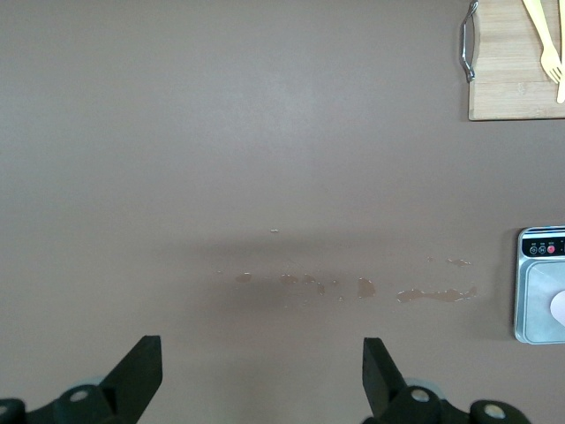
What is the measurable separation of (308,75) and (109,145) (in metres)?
0.34

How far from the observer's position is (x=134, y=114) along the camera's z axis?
54.0 centimetres

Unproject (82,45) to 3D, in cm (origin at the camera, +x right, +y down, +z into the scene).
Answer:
(-31.4, -26.3, 52.4)

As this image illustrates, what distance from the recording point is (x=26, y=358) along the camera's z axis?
598 millimetres

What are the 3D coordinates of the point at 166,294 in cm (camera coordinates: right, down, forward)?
(-20.3, 13.5, 58.3)

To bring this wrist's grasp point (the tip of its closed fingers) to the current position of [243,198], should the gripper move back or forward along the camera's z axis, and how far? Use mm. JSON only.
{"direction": "forward", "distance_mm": 397}

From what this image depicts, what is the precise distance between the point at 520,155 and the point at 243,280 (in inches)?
19.79

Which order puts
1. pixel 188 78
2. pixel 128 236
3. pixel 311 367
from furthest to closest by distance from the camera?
pixel 311 367 → pixel 128 236 → pixel 188 78

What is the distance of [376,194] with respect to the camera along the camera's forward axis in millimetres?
563

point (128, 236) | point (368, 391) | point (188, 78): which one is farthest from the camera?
point (128, 236)

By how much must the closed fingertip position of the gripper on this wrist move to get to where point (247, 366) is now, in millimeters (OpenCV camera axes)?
(-56, 204, 439)

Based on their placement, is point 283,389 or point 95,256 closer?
point 95,256

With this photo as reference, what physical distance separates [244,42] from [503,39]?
0.40 metres

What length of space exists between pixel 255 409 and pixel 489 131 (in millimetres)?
624

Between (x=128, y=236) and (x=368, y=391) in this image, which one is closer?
(x=368, y=391)

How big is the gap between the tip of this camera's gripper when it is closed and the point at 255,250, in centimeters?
41.2

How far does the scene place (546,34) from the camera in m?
0.52

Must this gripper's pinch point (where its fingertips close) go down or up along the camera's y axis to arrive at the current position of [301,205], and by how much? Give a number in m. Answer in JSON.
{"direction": "up", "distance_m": 0.079}

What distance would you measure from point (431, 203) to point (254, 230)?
29.6cm

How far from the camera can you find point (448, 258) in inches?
22.80

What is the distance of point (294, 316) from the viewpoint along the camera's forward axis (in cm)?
59.1

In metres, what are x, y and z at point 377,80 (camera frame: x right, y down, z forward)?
(0.145, -0.213, 0.536)

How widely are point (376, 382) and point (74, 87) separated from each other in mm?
607

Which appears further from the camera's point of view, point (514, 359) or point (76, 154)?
point (514, 359)

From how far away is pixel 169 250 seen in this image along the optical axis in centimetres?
57.3

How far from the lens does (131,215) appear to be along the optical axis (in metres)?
0.56

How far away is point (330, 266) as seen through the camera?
1.901ft
